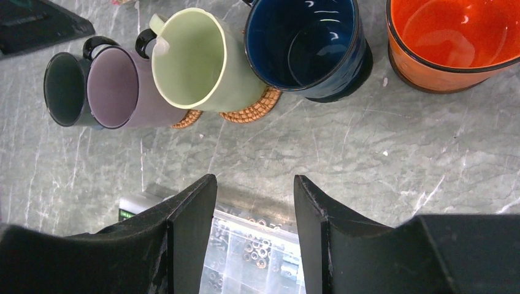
Consider two statements: the navy blue mug near x=309, y=53 is to the right of the glossy mauve-grey ceramic mug near x=116, y=107, and the navy blue mug near x=309, y=53 is to the left of the glossy mauve-grey ceramic mug near x=116, y=107. Which statement holds, the second claim or the first claim?
the first claim

Is it untrue that the glossy mauve-grey ceramic mug near x=116, y=107 is not right of the navy blue mug near x=309, y=53?
no

